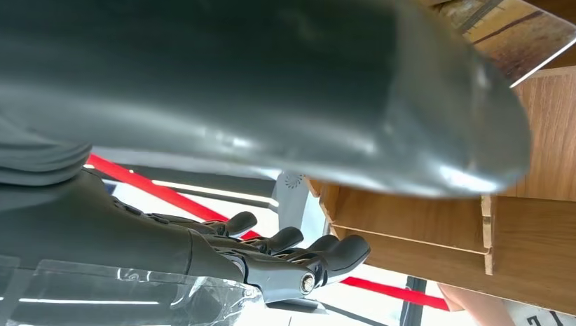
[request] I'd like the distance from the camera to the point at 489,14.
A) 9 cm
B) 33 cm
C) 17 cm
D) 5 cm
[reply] A
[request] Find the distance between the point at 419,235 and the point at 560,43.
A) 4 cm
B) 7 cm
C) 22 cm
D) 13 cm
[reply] D
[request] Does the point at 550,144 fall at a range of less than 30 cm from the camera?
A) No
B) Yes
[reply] B
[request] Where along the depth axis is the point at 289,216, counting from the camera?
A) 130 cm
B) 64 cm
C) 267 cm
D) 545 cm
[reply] A
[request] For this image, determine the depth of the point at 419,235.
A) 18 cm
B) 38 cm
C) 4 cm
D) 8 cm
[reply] A
